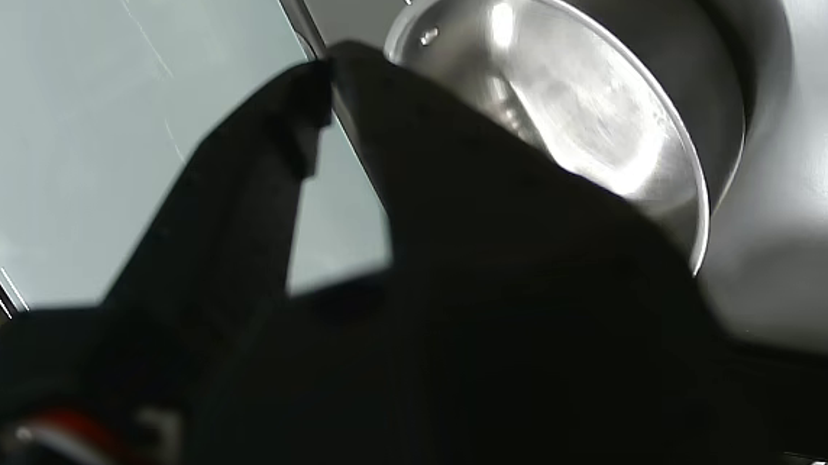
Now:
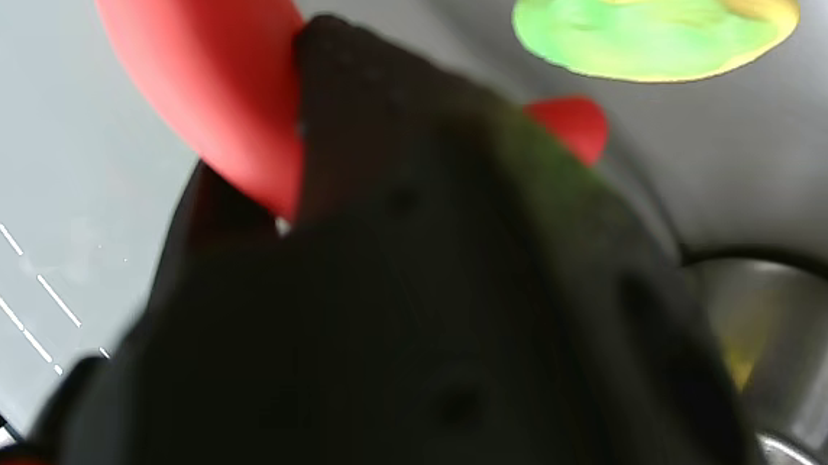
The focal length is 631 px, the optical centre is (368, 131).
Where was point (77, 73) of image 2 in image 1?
out of view
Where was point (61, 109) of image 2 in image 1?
out of view
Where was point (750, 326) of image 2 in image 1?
out of view
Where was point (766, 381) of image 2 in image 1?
out of view
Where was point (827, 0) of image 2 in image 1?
out of view
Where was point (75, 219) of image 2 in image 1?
out of view
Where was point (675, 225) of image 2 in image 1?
out of view
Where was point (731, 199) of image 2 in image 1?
out of view
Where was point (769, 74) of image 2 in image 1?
out of view
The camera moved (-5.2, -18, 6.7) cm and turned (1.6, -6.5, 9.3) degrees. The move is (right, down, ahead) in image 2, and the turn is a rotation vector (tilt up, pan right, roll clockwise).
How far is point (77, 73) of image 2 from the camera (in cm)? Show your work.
In image 1: out of view, so can't triangulate
Depth by eye ≈ 43.8 cm
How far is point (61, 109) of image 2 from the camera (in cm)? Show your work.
In image 1: out of view, so can't triangulate
Depth by eye ≈ 43.1 cm
